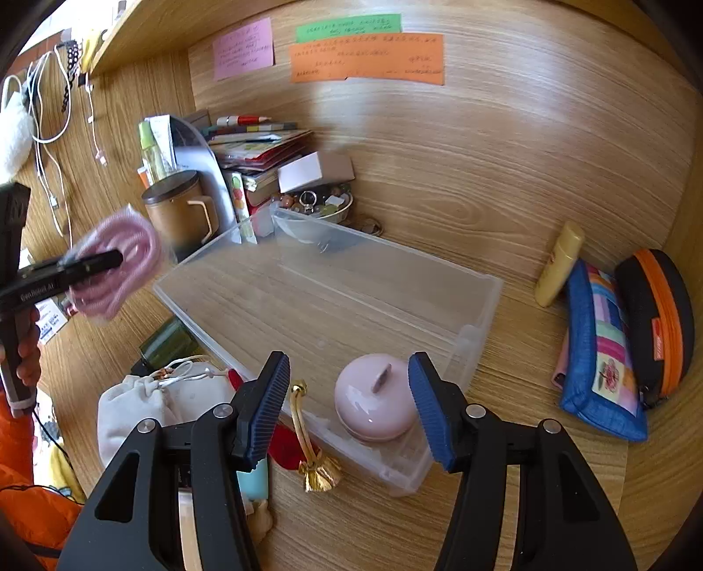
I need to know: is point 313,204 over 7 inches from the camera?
Yep.
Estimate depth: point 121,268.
Approximately 0.190 metres.
